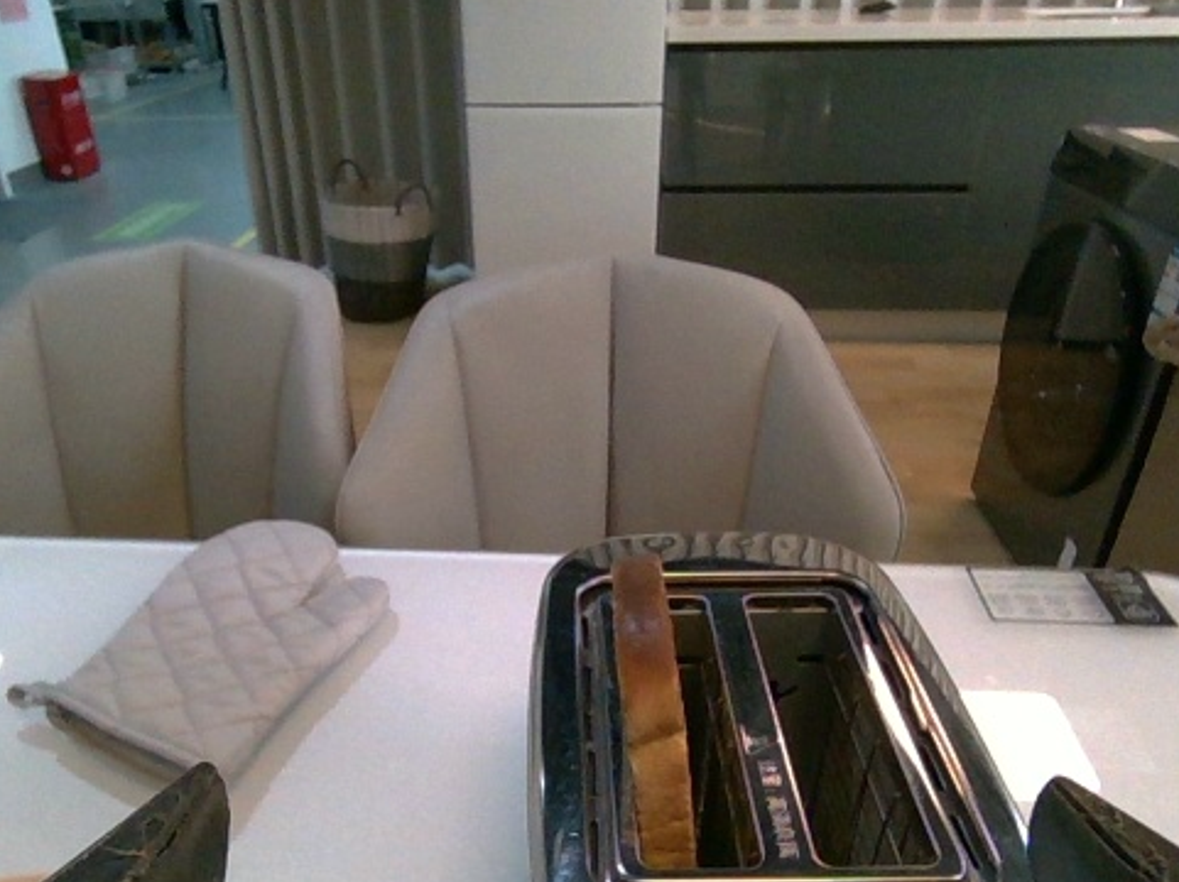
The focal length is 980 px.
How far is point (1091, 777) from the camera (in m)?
0.587
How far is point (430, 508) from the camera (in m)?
0.884
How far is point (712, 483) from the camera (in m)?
0.934
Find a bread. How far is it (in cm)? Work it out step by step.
Location: (640, 618)
Opposite edges: (624, 716), (683, 709)
Apparent size = √((683 − 624)² + (716 − 709)²) = 59 px
Physical size ≈ 1.8 cm
Distance = focal length × physical size / apparent size = 980 × 1.8 / 59 = 29.9 cm
